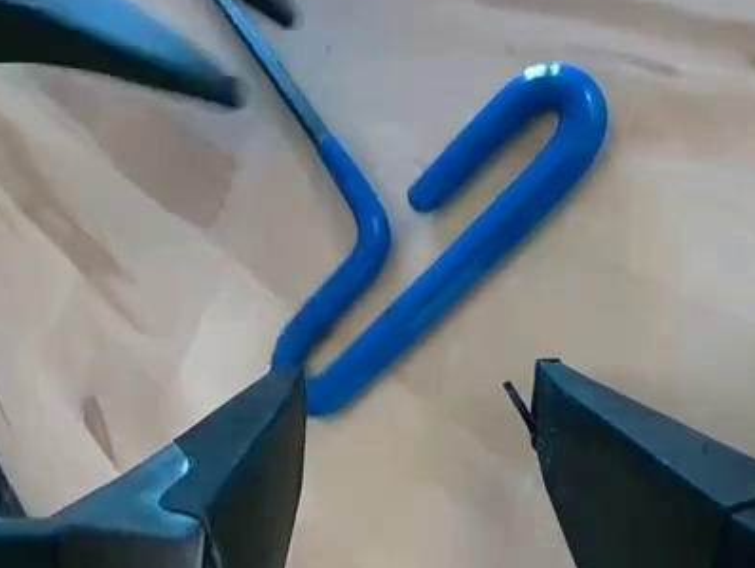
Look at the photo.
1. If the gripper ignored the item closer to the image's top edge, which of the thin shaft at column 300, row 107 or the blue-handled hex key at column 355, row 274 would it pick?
the blue-handled hex key
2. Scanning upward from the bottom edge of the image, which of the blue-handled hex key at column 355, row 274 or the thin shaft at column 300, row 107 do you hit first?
the blue-handled hex key
